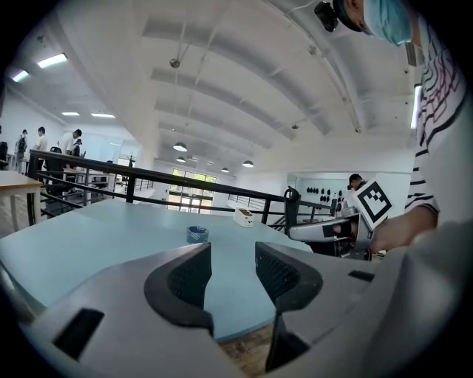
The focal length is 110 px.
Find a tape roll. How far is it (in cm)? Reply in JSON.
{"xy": [196, 234], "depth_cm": 38.5}
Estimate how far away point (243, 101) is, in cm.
307.8
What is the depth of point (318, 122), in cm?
292.9
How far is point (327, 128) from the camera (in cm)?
309.6
